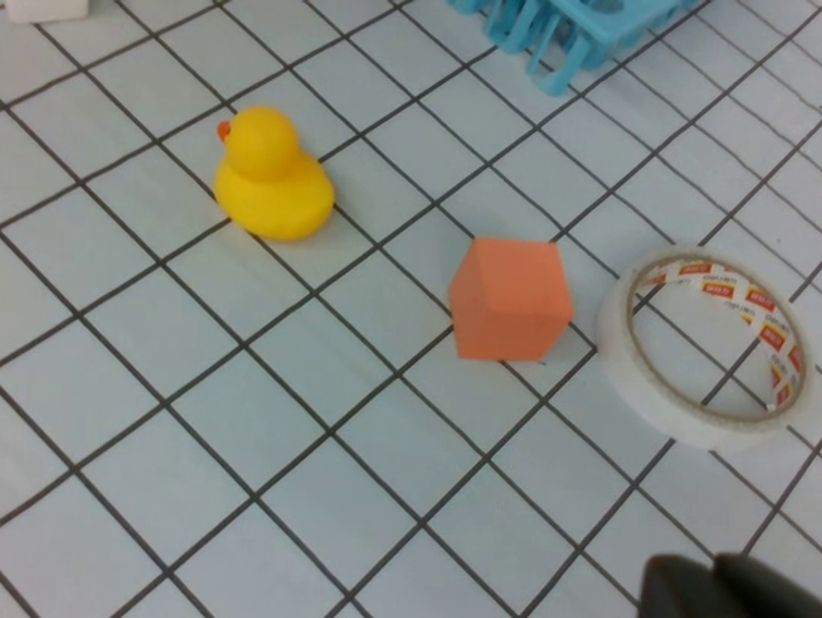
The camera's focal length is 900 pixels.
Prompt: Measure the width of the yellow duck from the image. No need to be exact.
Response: 0.04m.

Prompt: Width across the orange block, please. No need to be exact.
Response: 0.05m.

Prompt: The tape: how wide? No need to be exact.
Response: 0.09m.

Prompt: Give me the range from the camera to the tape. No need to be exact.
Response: 0.37m.

